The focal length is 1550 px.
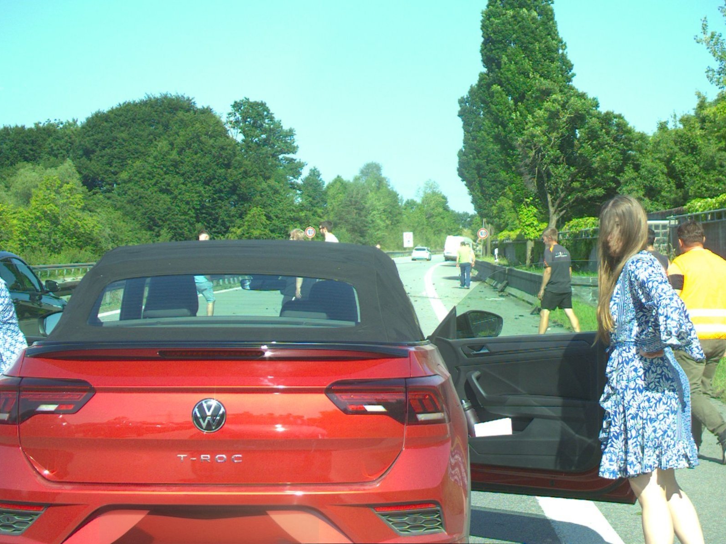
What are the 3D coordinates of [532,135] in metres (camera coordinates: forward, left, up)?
(52.95, -5.78, 4.64)

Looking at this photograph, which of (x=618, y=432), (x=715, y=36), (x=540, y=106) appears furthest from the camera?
(x=540, y=106)

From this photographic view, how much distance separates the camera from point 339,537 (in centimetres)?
508

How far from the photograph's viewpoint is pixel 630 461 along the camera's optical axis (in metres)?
6.25

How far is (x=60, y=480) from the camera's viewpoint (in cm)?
514

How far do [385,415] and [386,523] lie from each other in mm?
350

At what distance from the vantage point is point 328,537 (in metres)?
5.07

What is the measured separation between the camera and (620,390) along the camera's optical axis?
6243 mm

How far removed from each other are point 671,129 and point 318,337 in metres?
54.1

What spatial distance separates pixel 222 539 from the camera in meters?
5.08

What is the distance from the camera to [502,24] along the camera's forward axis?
62.4 meters

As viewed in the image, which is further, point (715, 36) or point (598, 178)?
point (598, 178)

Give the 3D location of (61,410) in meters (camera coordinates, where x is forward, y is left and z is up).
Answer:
(5.19, 1.00, -0.46)

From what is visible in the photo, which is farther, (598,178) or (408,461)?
(598,178)

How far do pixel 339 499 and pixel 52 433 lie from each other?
0.97 m

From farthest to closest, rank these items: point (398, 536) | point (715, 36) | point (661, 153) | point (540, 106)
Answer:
1. point (540, 106)
2. point (661, 153)
3. point (715, 36)
4. point (398, 536)

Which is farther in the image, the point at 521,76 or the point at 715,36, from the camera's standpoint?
the point at 521,76

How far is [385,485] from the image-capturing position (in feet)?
16.8

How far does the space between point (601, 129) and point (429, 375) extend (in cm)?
4651

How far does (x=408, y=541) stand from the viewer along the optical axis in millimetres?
5060

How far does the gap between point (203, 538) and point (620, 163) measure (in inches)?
1858

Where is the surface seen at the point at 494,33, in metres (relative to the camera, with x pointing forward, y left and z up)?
(62.86, -5.34, 9.60)

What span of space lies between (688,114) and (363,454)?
164 feet
